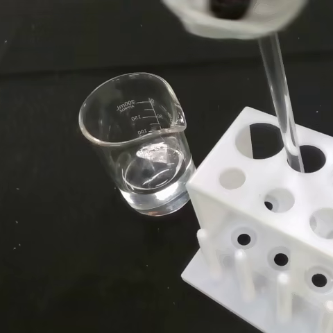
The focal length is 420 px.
Input: How far does the camera sit from the point at (88,208)? No need to be exact. Write numbers in words.
Output: three hundred sixty-nine millimetres
Input: camera to the white test tube rack at (310,235) distance pls
No need to be exact. Write numbers in words.
Output: two hundred eighteen millimetres
Input: Tell me how far into the scene the point at (157,134) sits, measured from the camera. No need to be exact. Write numbers in words.
Output: two hundred seventy millimetres
Input: Which object lies further away from the lens, the point at (261,246) or the point at (318,194)?
Output: the point at (261,246)
Input: Looking at this photo, is the point at (297,195) or the point at (181,141) farther from where the picture was taken?
Output: the point at (181,141)
